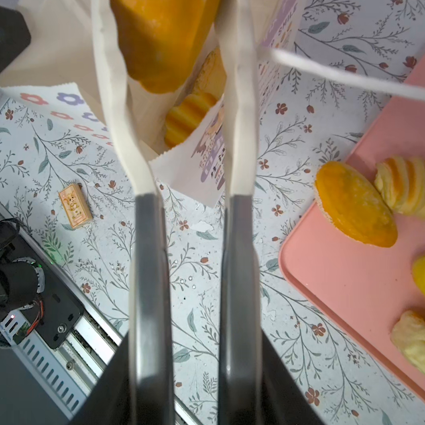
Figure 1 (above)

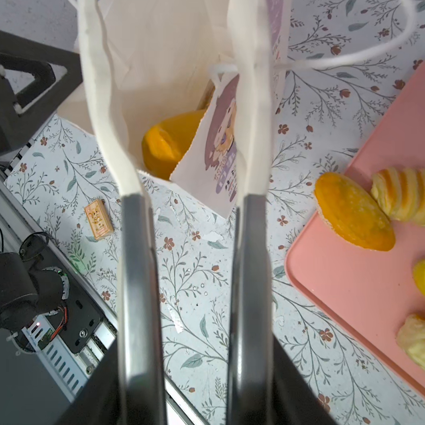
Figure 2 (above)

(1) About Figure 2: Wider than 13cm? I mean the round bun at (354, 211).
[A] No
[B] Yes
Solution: [A] No
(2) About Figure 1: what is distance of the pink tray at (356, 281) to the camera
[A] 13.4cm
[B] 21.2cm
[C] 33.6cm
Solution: [C] 33.6cm
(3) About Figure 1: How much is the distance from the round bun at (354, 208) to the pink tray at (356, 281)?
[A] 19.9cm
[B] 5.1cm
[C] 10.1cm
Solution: [C] 10.1cm
